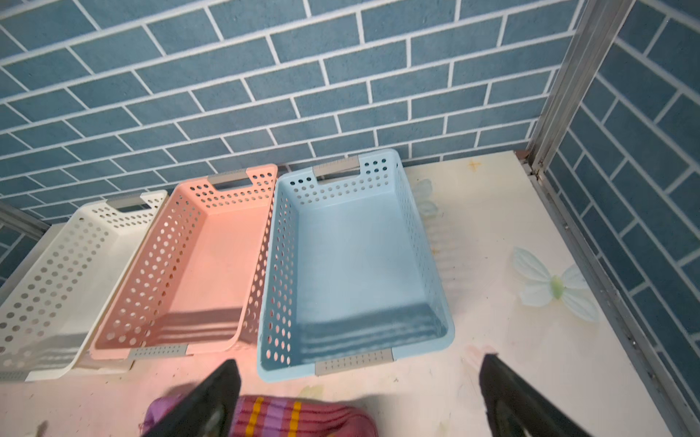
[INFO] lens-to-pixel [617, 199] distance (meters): 0.35
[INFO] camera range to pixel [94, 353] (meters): 0.31
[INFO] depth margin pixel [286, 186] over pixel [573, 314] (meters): 0.13
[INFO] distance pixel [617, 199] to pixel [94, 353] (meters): 0.73
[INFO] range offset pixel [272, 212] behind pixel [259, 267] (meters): 0.05
